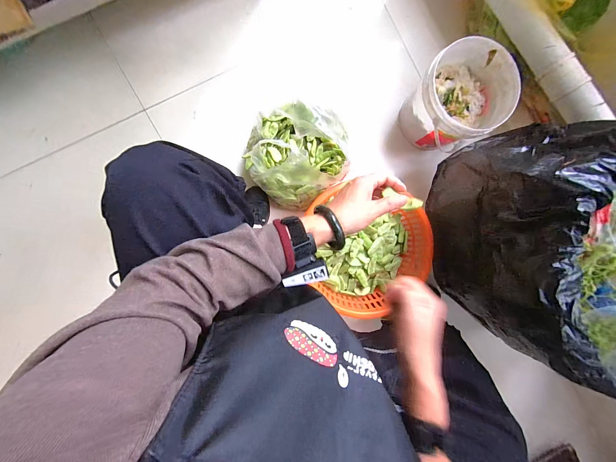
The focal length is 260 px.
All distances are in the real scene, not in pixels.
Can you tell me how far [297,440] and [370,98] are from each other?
0.93 m

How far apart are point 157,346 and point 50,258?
89.8 cm

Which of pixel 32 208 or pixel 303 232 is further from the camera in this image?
pixel 32 208

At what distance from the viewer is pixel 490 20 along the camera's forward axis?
803 millimetres

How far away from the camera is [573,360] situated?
0.40 metres

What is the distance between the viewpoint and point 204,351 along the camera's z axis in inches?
8.89

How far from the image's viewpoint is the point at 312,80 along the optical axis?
0.88 meters

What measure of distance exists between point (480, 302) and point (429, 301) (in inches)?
14.53

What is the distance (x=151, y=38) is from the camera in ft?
2.54

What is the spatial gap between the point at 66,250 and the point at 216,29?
32.93 inches

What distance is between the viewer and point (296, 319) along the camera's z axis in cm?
28.7

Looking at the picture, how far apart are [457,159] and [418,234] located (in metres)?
0.22

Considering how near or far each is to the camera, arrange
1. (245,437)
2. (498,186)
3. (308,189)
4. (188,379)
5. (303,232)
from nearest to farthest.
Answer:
1. (245,437)
2. (188,379)
3. (303,232)
4. (498,186)
5. (308,189)

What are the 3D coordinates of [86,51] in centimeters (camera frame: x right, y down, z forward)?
(-60.9, -49.5, 71.9)

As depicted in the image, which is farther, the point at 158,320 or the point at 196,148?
the point at 196,148

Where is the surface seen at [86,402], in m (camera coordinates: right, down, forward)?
(-0.119, 0.092, 0.140)

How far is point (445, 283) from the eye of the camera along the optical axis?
2.351 ft

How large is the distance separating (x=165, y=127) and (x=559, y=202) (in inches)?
36.23

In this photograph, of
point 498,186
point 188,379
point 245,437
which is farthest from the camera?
point 498,186

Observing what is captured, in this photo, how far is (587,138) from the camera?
0.50 m

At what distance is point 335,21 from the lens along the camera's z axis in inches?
32.72

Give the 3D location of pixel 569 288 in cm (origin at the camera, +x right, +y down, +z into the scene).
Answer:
(39.5, 8.7, 39.4)

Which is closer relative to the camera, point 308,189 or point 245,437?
point 245,437
